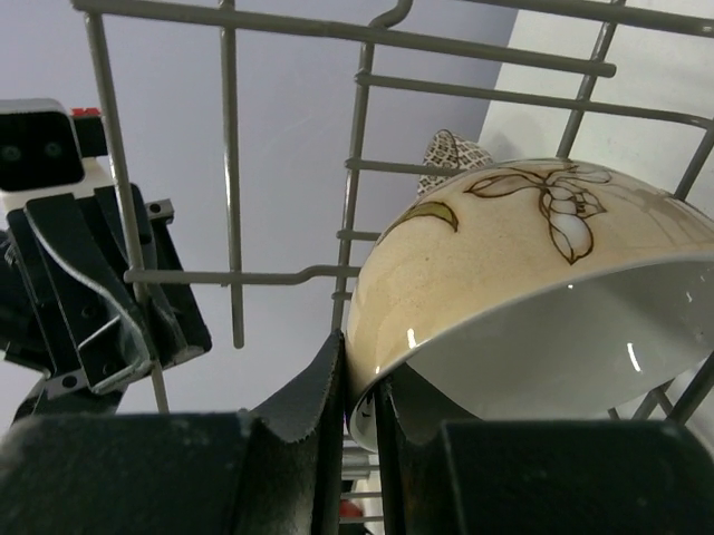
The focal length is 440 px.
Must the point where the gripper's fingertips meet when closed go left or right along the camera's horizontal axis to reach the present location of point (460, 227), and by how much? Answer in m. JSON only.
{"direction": "right", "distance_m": 0.024}

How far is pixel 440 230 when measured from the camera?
0.349 feet

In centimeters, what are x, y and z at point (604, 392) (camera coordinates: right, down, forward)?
(8.9, 4.4, 16.2)

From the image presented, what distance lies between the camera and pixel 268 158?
494 mm

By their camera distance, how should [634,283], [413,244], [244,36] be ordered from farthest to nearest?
[244,36] → [634,283] → [413,244]

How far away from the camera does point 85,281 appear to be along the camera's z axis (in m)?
0.184

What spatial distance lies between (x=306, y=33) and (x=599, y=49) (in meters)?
0.100

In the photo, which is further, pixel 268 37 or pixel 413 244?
pixel 268 37

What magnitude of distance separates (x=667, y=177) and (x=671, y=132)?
23 mm

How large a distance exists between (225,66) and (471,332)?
124 millimetres

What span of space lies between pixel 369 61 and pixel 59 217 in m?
0.167

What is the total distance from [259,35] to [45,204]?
0.951ft

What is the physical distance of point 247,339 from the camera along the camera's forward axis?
669 mm

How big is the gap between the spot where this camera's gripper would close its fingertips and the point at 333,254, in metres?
0.437

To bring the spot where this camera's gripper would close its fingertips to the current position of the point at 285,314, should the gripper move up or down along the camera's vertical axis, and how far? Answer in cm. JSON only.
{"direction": "down", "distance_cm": 4.1}

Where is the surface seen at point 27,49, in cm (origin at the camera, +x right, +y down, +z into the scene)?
(-32.1, -21.3, 41.1)

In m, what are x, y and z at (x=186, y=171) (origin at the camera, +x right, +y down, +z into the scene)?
(-0.204, -0.118, 0.497)

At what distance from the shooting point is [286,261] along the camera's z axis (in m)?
0.584

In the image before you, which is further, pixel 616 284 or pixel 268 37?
pixel 268 37

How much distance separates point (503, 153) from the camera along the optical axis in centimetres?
39.5

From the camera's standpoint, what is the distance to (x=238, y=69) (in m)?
0.434

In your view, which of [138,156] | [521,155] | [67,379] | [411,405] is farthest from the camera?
[138,156]

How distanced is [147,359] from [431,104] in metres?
0.398

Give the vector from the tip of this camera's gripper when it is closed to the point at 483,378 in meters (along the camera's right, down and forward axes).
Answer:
(0.047, 0.022, 0.021)

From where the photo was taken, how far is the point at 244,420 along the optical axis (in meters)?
0.035

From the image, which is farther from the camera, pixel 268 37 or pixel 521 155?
pixel 268 37

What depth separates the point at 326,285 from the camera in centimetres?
61.4
